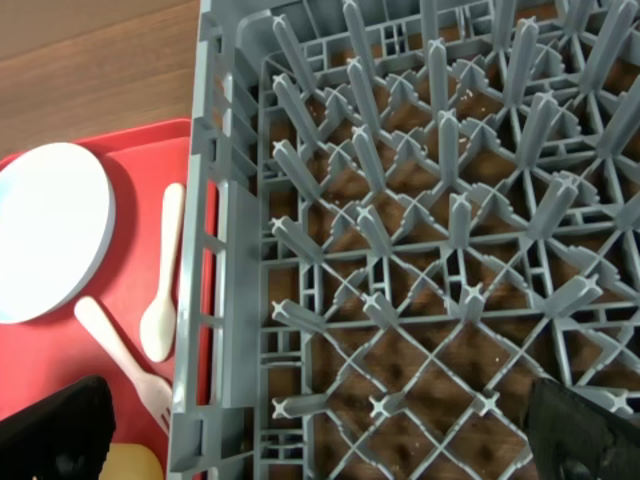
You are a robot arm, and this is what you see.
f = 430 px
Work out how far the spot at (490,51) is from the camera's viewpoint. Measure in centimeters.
Close to 35.2cm.

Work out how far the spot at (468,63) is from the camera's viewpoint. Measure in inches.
12.8in.

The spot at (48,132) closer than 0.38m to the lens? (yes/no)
no

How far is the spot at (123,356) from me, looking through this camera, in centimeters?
The camera is 35.7cm from the spot at (123,356).

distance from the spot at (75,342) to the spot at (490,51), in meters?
roughly 0.437m

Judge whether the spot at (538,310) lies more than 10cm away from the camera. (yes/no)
yes

